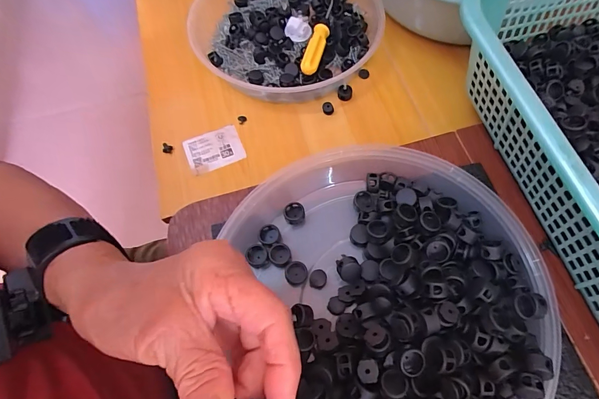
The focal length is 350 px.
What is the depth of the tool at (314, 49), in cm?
41.5
